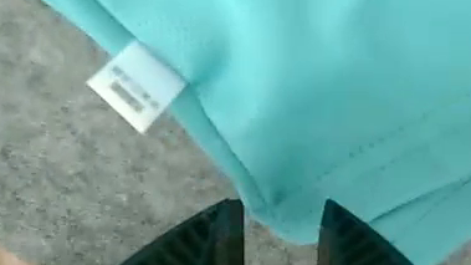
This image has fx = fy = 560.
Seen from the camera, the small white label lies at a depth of 134mm.
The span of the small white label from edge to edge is 17mm.
